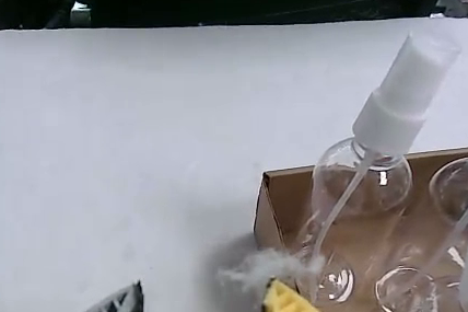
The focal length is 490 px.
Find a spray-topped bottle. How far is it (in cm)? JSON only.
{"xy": [361, 178], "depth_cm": 20.7}
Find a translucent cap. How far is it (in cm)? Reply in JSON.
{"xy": [390, 119], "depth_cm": 18.2}
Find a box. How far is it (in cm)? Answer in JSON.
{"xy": [285, 189], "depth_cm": 26.4}
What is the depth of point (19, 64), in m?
0.41
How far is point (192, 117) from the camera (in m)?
0.37
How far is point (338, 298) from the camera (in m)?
0.27
